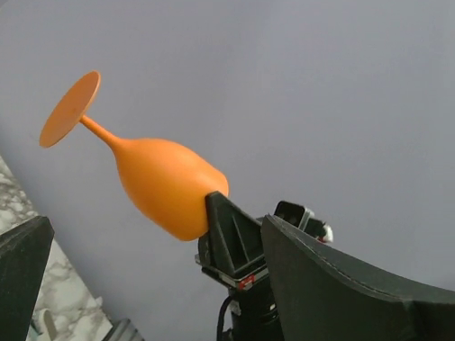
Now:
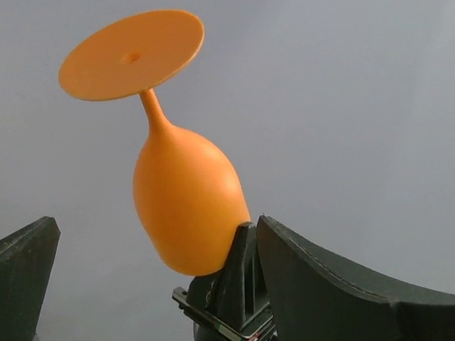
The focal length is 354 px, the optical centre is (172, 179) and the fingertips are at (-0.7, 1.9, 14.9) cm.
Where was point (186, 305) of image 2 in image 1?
[203, 266]
